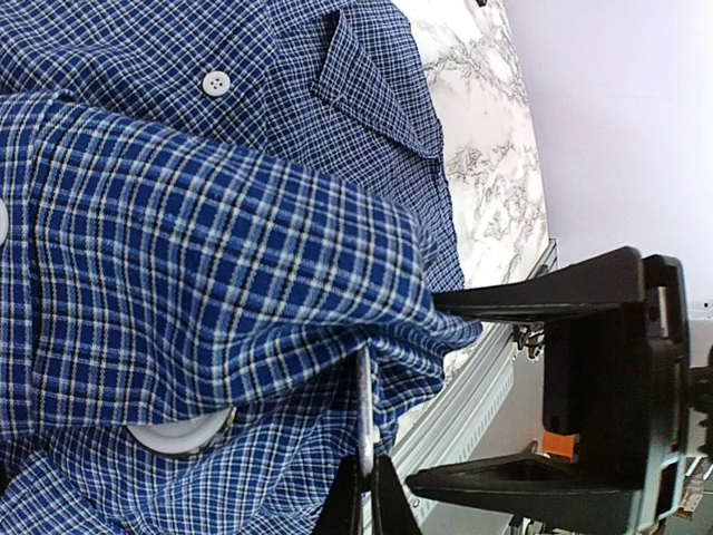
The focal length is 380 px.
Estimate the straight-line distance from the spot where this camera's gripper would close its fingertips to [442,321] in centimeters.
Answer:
4.8

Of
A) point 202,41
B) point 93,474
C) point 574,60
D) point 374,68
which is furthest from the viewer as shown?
point 574,60

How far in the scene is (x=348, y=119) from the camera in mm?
248

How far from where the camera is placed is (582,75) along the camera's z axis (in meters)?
0.56

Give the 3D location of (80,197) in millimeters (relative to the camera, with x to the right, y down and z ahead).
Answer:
(-68, -18, 71)

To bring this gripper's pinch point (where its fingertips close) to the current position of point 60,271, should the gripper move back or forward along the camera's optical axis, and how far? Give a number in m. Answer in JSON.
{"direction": "back", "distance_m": 0.023}

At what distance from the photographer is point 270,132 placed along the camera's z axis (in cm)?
19.8

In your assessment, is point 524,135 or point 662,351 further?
point 524,135

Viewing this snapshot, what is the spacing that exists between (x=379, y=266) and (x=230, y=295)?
3.6cm

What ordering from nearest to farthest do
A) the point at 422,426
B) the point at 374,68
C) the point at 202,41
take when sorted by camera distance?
the point at 202,41
the point at 374,68
the point at 422,426

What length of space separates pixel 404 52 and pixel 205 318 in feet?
0.94

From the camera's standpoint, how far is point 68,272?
0.234ft

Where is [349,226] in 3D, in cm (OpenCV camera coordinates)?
(-0.4, -1.2, 9.2)

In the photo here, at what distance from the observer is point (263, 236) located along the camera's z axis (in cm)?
7.9

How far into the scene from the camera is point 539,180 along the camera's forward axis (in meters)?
0.64

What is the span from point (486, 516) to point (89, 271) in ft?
2.12

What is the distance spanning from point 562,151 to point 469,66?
0.35 m

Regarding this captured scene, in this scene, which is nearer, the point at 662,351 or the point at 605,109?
the point at 662,351

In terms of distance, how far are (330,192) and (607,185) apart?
2.353 feet

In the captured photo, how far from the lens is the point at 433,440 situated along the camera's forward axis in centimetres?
35.3

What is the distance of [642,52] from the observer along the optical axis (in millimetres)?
464

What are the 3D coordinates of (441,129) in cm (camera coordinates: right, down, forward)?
(7.3, -13.6, 33.1)

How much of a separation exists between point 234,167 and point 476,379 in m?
0.41

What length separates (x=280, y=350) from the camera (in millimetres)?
89

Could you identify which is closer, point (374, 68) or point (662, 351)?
point (662, 351)

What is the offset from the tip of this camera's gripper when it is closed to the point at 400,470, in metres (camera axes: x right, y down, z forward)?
(0.032, 0.126, 0.217)

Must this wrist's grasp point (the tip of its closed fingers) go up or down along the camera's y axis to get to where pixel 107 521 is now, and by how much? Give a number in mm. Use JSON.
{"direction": "down", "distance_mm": 43}
